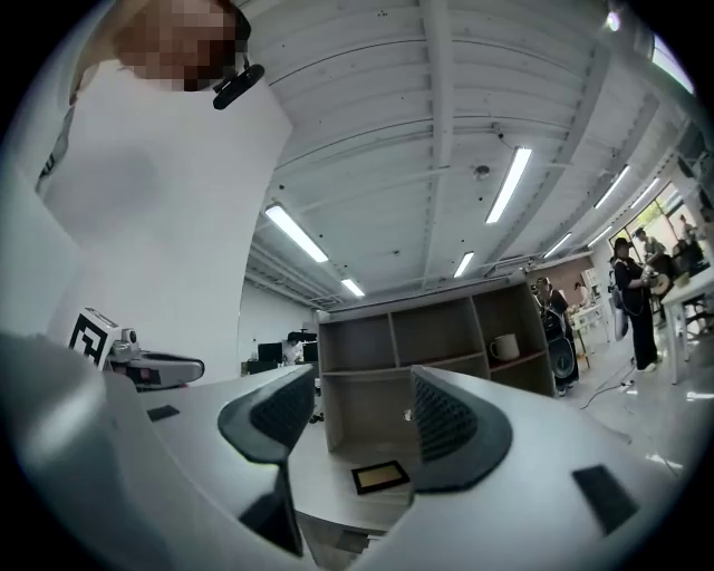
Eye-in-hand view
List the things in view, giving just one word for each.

Gripper, shelf, mug, lights, ceiling, people, table, floor

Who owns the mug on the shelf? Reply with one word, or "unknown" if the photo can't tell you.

Unknown

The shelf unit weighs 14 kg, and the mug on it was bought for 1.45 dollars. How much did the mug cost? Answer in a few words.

1.45 dollars

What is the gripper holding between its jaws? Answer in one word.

Nothing

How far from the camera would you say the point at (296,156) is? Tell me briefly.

Estimated at 145.8 cm.

